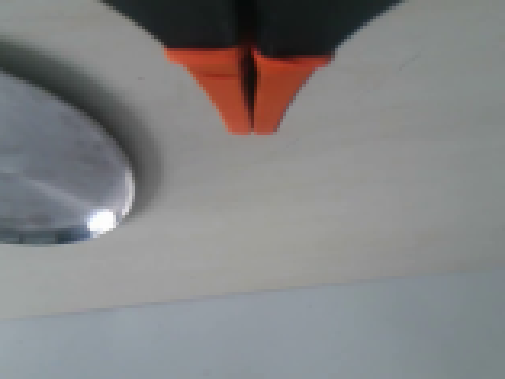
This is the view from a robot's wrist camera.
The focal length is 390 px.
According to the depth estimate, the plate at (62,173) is 0.389 m from the camera.
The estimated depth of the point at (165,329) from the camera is 0.653 m.
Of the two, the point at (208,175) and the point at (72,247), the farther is the point at (72,247).
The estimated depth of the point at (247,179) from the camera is 0.421 m.
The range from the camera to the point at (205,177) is 0.412 m.
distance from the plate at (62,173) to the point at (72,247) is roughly 0.155 m
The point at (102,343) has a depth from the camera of 0.651 m.
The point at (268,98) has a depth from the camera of 0.092 m.
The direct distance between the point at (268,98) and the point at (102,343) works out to 0.664 m.
